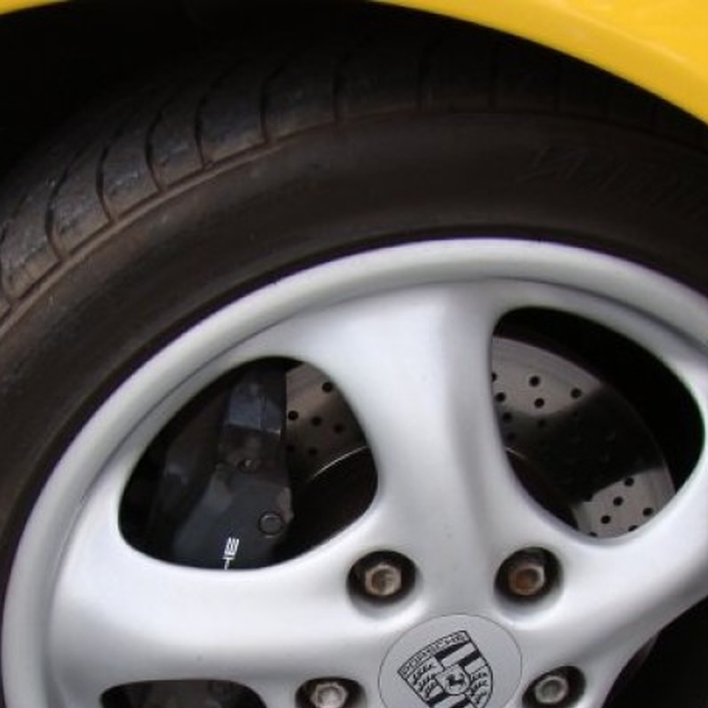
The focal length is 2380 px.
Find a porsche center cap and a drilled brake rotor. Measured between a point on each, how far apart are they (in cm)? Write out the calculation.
Porsche center cap: pixel (451, 674), depth ≈ 127.6 cm
Drilled brake rotor: pixel (533, 428), depth ≈ 132.7 cm
Difference across the image ≈ 14.4 cm
Depth difference = 132.7 − 127.6 = 5.1 cm
Total distance = √(difference across the image² + depth difference²) = √(14.4² + 5.1²) = 15.3 cm
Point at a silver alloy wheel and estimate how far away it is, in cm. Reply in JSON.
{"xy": [453, 556], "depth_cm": 124.3}
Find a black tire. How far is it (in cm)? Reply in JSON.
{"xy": [278, 217], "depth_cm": 114.6}
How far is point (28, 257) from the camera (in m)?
1.172
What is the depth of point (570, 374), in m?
1.320
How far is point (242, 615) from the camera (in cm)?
125.5
